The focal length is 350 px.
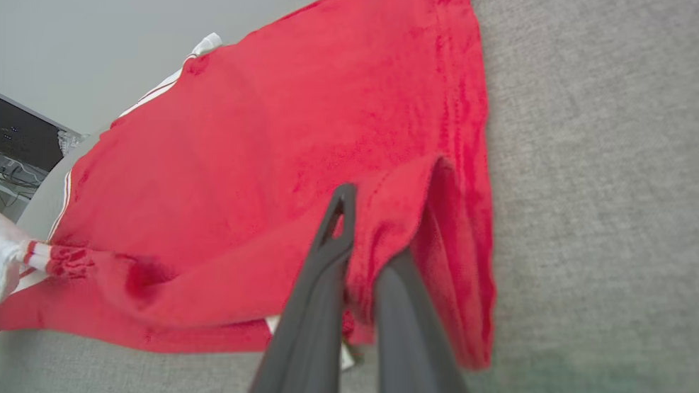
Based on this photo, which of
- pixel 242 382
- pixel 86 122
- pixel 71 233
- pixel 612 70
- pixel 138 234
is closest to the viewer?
pixel 612 70

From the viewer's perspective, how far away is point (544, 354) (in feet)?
0.31

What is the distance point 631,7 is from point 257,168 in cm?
18.1

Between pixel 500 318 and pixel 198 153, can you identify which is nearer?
pixel 500 318

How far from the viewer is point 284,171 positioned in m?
0.17

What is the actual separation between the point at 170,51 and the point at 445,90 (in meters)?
0.78

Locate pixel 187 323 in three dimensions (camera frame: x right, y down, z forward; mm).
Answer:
(-73, 57, 161)

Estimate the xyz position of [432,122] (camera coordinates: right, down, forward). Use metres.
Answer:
(0.033, -0.030, 0.134)

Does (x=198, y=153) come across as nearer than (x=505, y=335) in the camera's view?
No

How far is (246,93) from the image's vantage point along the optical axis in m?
0.23

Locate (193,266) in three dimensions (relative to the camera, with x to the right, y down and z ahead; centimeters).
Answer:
(-8.2, 3.7, 18.9)

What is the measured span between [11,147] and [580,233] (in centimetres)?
211.4

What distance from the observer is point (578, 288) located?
0.310 ft

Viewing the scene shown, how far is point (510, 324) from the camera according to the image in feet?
0.33

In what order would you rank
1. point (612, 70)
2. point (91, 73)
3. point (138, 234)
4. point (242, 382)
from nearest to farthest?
point (612, 70) → point (242, 382) → point (138, 234) → point (91, 73)

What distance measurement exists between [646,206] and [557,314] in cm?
3.9

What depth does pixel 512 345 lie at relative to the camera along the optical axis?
0.10 m

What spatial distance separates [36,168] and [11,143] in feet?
0.46

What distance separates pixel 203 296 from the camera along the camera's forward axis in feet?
0.53

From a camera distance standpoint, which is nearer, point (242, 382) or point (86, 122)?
point (242, 382)

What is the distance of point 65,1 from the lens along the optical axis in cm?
63.9

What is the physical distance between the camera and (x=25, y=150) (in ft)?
5.13

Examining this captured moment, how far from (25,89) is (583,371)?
1.23m
